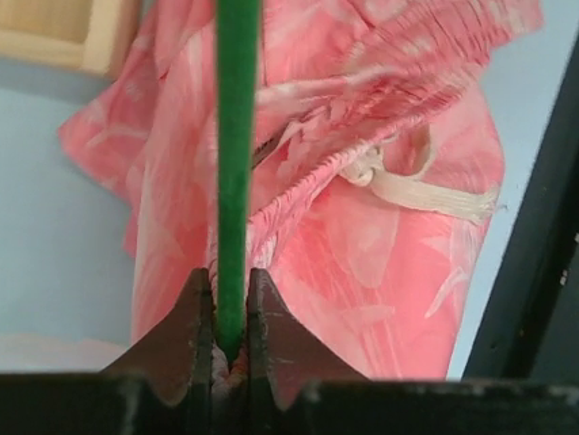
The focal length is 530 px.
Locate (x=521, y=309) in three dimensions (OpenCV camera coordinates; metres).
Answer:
(0.157, 0.063, 0.374)

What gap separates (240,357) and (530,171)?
32.0 centimetres

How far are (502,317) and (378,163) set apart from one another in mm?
169

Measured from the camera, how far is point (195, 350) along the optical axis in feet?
0.287

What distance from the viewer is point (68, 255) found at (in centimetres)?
33.9

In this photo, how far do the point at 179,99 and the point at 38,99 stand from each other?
12.4 centimetres

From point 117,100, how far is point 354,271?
0.171 m

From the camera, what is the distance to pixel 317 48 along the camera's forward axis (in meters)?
0.277

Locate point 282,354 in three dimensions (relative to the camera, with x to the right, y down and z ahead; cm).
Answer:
(-0.1, 2.2, 8.6)

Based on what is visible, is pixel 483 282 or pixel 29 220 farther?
pixel 483 282

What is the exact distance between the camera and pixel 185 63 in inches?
10.32

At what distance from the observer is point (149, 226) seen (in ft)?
0.741

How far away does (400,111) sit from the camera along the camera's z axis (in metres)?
0.277

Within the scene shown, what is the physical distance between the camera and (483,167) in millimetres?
293

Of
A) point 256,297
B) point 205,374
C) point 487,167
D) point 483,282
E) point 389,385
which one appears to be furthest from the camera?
point 483,282

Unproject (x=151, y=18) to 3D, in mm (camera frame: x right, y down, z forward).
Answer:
(-82, -118, 306)

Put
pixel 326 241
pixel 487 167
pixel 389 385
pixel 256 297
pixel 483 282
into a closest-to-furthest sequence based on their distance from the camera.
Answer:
pixel 389 385, pixel 256 297, pixel 326 241, pixel 487 167, pixel 483 282

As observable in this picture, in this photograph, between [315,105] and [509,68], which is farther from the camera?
[509,68]

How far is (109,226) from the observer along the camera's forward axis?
33.8 cm

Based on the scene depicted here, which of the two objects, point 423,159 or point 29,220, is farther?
point 29,220

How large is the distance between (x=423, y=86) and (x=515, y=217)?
0.135 meters

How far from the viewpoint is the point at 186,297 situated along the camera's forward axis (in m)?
0.116

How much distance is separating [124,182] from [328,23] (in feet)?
0.504
